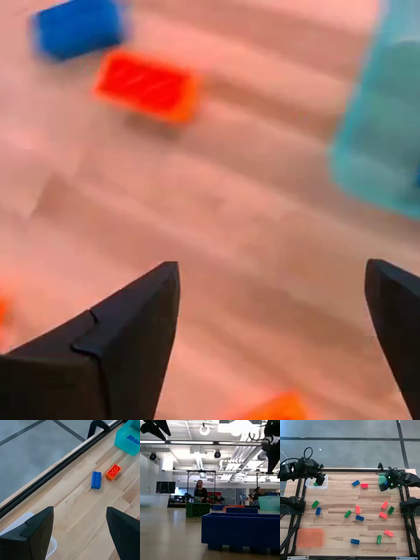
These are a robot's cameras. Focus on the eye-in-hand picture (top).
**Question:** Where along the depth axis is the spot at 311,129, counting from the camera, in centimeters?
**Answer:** 25.6cm

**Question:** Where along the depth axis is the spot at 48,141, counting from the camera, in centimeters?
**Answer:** 31.2cm

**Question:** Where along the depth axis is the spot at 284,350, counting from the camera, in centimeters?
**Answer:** 25.0cm

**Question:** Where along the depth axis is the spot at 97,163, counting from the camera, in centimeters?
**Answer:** 29.9cm

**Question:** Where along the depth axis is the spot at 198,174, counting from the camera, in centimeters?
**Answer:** 27.6cm

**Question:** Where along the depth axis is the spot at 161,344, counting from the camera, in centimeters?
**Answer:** 9.1cm

